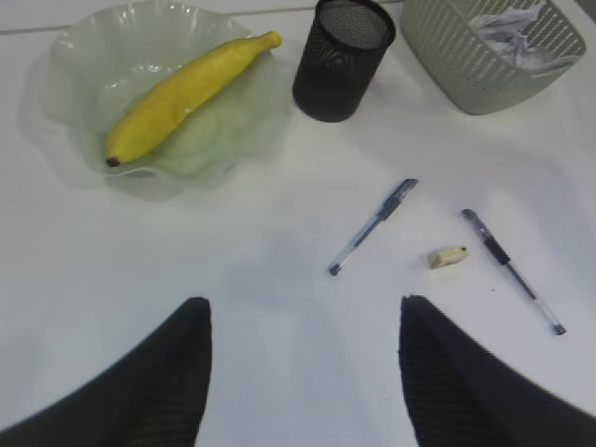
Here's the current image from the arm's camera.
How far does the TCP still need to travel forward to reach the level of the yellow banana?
About 32.9 cm.
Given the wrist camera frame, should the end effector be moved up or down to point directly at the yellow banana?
In the picture, up.
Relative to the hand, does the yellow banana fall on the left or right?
I'd say left.
